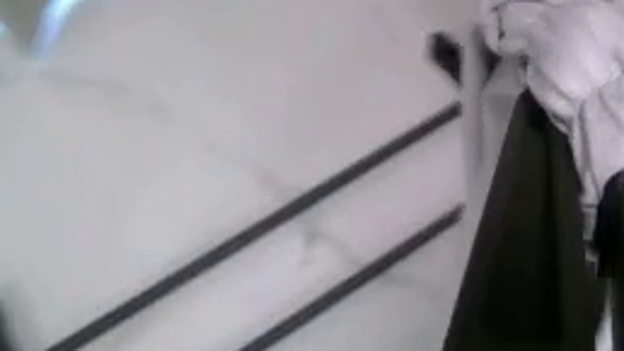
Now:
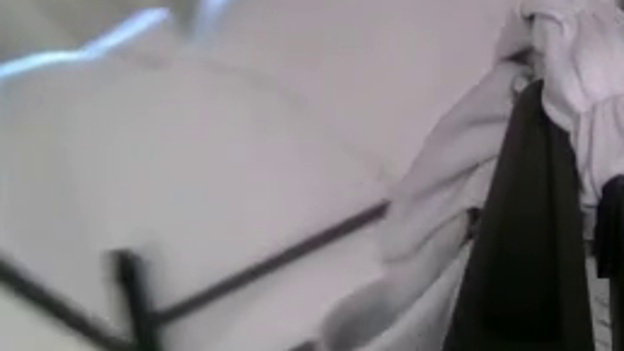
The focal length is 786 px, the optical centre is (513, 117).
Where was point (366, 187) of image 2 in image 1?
[252, 198]
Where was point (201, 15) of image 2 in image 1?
[44, 26]
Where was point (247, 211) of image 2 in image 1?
[120, 238]
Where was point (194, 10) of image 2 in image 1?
[35, 22]
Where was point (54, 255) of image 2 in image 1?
out of view
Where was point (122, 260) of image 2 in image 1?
out of view
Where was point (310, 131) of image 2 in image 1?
[184, 144]
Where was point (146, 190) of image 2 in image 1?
out of view
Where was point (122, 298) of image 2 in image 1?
out of view
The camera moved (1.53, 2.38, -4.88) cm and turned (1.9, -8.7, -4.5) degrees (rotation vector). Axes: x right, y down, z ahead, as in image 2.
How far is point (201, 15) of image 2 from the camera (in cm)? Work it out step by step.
Same point in image 1: (44, 26)
Lens distortion: too large to triangulate
Depth by eye ~ 138.7 cm
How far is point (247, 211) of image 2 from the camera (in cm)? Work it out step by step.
Same point in image 1: (120, 238)
Lens distortion: small
Without the rotation = (120, 238) rotated by (-1.9, 8.7, 4.5) degrees = (249, 232)
Parallax in y = 232 - 211 = 21 px
Pixels from centre = 232 - 117 = 115 px
Depth = (focal length * move down - pixels from centre * move ahead) / parallax = (786 * 2.38 - 115 * (-4.88)) / 21 = (1870.68 - (-561.2)) / 21 = 2431.88 / 21 = 115.8 cm
